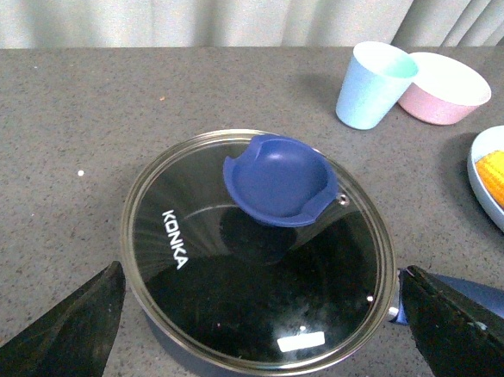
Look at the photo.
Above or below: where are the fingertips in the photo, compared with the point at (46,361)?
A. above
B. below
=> A
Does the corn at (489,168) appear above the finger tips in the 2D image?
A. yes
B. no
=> A
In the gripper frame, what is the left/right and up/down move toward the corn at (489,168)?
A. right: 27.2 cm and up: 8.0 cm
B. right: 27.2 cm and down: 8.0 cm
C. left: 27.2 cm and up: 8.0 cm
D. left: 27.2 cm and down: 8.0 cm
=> B
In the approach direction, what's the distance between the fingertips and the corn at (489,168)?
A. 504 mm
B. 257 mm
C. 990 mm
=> B
